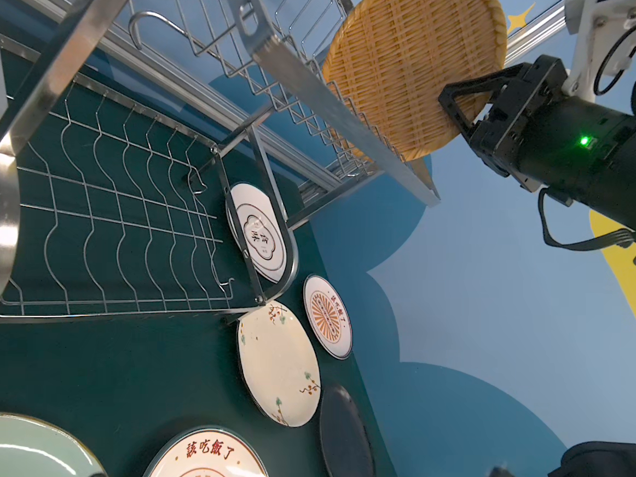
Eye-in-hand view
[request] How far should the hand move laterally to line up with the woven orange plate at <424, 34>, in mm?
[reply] 118 mm right
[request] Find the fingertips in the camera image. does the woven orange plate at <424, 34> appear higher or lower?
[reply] higher
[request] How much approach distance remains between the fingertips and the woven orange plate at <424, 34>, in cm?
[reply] 33.7 cm
